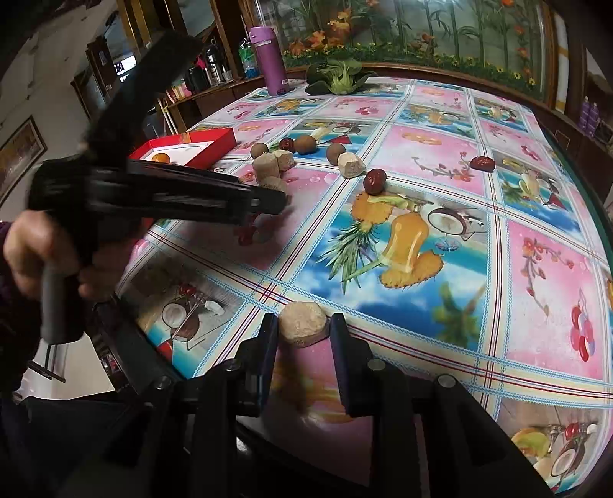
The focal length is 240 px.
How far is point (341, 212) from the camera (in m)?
0.180
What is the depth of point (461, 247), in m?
0.138
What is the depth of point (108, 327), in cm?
14.3
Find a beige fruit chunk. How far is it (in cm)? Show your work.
Location: (302, 320)
Opposite edges: (303, 301), (303, 347)
Apparent size = 347 - 301 = 46 px
Real size ≈ 2.4 cm
Distance from the camera = focal length · real size / apparent size = 240 · 2.4 / 46 = 12.5 cm
